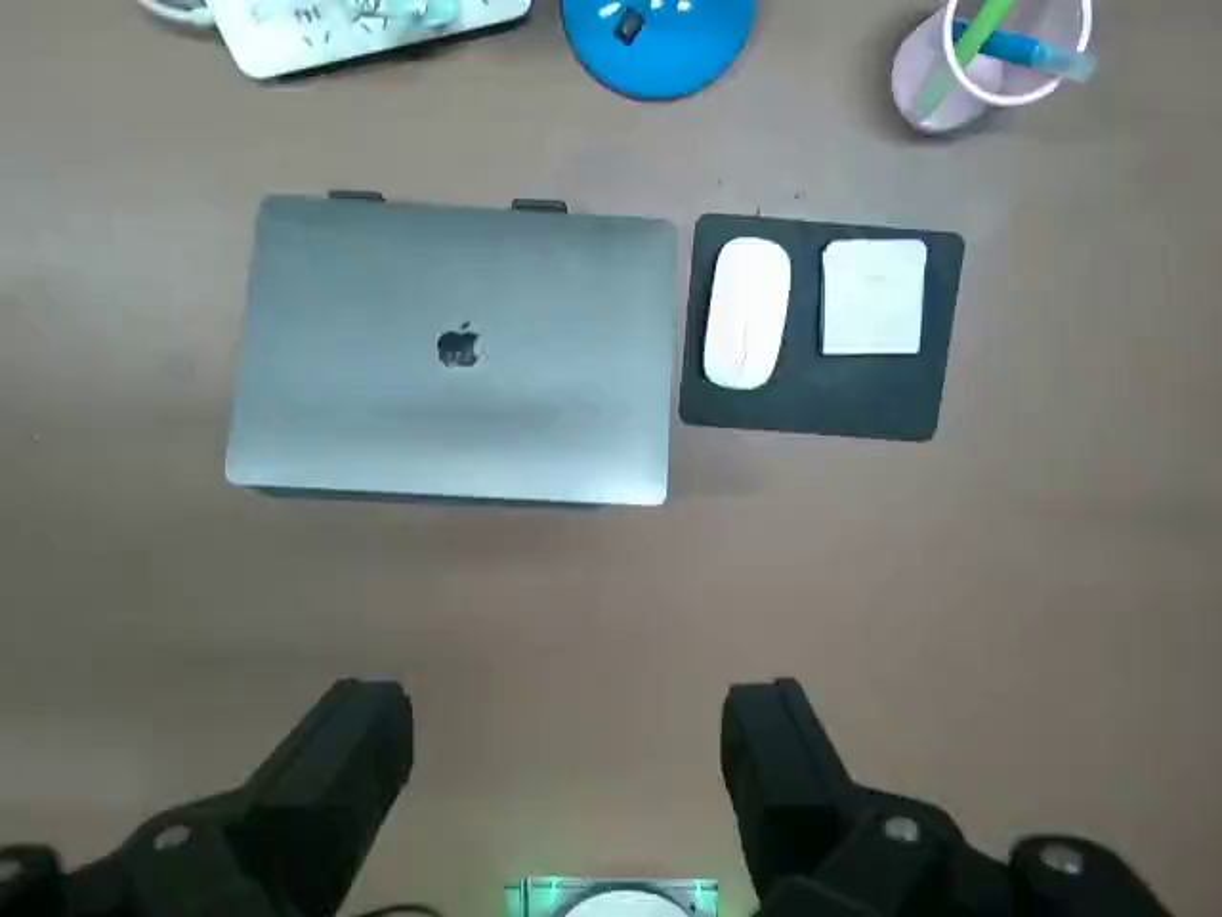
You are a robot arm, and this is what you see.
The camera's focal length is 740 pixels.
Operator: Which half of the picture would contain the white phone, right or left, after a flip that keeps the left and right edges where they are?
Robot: right
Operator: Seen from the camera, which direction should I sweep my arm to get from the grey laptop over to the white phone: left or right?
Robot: right
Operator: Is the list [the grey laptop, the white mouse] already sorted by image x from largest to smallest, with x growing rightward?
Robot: no
